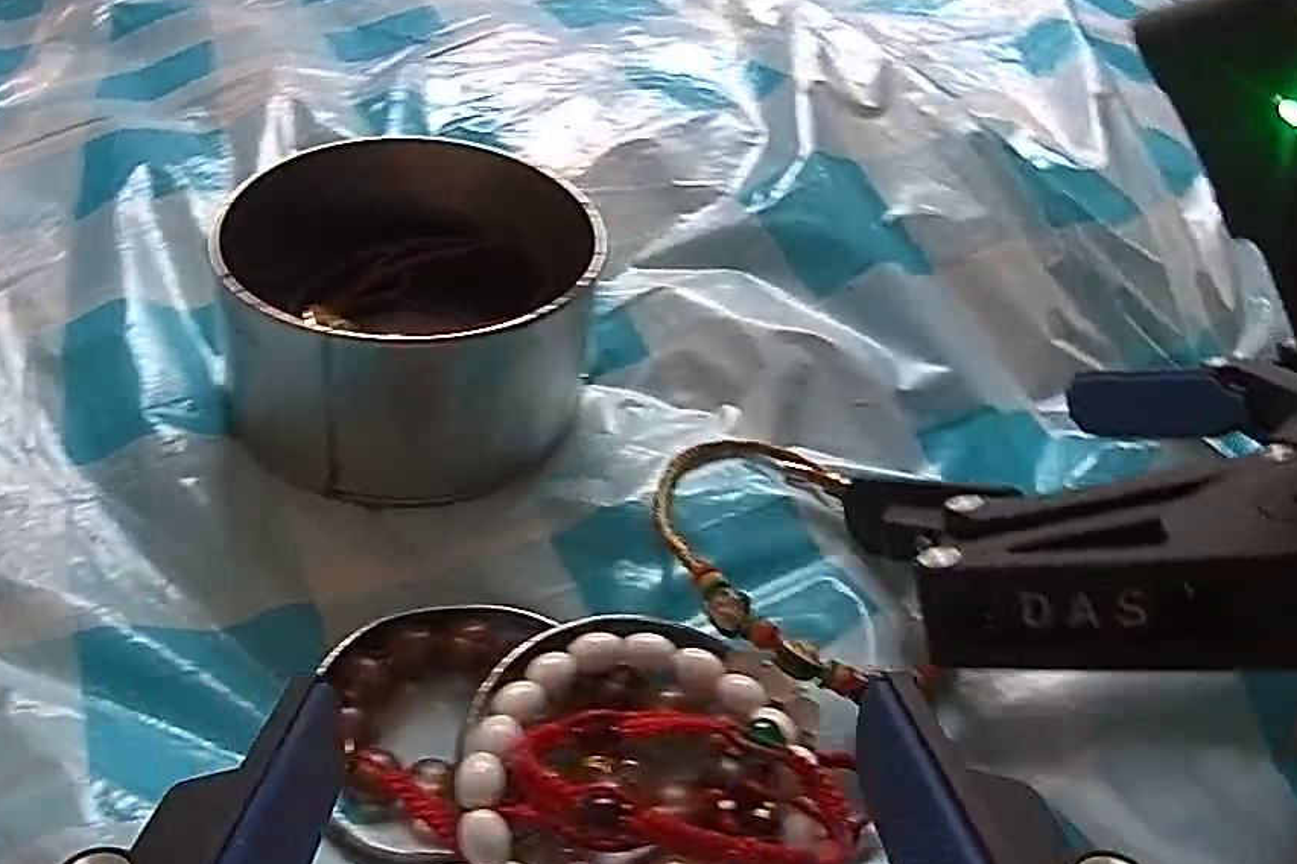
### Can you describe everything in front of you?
I see a shiny, wrinkled tablecloth with blue and pale checks, and a tall round metal container with something dark and stringy inside. Closer to me, between my blue-tipped gripper fingers, are round containers with beaded and braided bracelets, including white beads and red cord. On the right, another black robotic gripper holds a bracelet with a golden cord and colourful beads.

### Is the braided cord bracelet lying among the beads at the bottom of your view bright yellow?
No, the braided cord among the beads is red.

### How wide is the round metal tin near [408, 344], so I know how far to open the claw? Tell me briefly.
About 8.3 cm.

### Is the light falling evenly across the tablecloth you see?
No, the shiny, wrinkled cloth has bright glare, strongest toward the top of the view, while other parts are darker.

